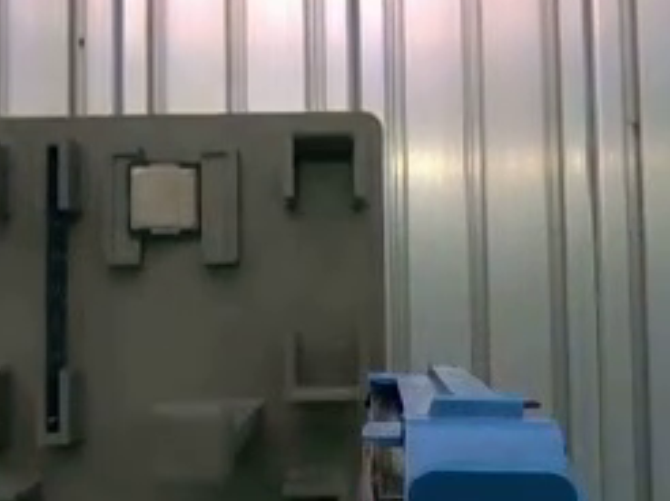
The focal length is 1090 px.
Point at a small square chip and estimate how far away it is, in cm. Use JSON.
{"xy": [167, 197], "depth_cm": 52.6}
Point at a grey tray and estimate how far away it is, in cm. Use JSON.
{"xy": [178, 328], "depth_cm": 53.1}
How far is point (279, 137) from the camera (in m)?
0.54
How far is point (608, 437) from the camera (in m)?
0.54
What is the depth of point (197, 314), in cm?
53.1
